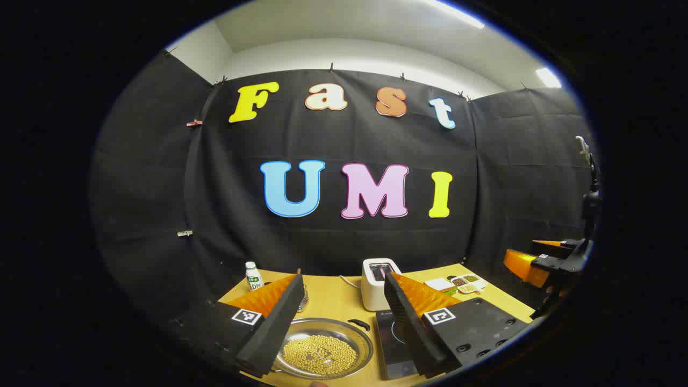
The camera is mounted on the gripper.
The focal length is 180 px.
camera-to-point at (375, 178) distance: 33.9 inches
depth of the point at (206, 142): 31.4 inches
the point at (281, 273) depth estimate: 31.4 inches
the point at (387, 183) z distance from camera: 34.0 inches
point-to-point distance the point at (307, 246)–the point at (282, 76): 49.0 inches
